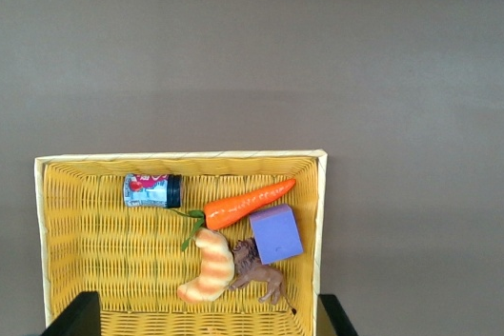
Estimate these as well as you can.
Input: After a quarter turn clockwise, is the carrot seen at (249, 205) below or above the small can seen at (151, 191)?
Output: below
Input: From the camera's view, does putting your hand on the right side of the purple block seen at (275, 235) and pushing move the purple block seen at (275, 235) toward the small can seen at (151, 191)?
Output: yes
